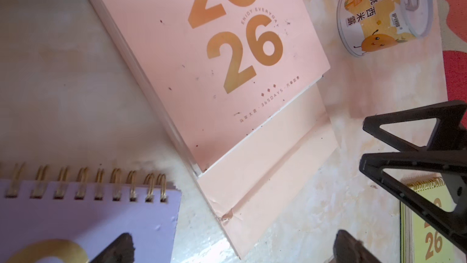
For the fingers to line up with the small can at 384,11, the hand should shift 15.0 centimeters to the right.
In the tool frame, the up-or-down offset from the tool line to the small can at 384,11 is 8.9 centimeters up.
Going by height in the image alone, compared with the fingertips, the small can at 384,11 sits higher.
